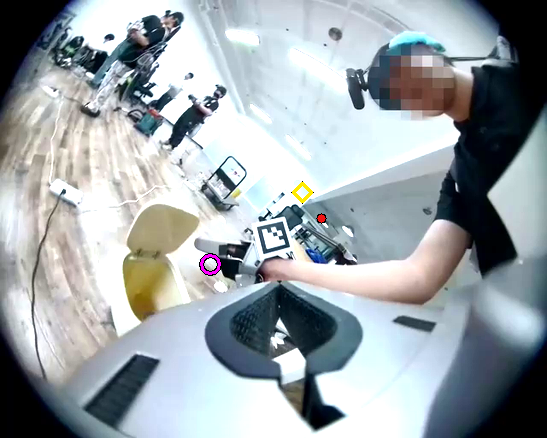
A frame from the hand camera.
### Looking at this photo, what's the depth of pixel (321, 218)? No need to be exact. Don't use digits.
Six hundred fifty-two centimetres

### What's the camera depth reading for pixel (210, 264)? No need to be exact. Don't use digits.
One hundred ten centimetres

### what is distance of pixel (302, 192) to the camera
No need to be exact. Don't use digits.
Five hundred seventy-five centimetres

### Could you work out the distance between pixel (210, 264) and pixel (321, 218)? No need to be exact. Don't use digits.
Six hundred twenty-one centimetres

